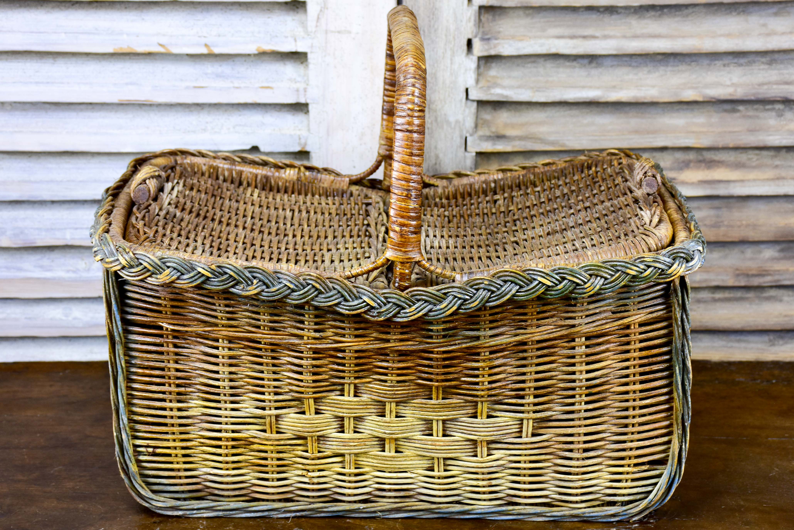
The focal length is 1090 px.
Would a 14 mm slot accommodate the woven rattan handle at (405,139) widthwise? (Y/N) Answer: N
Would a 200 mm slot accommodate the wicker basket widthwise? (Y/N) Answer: N
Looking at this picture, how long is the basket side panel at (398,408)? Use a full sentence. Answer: From one end to the other, the basket side panel at (398,408) is roughly 404 mm.
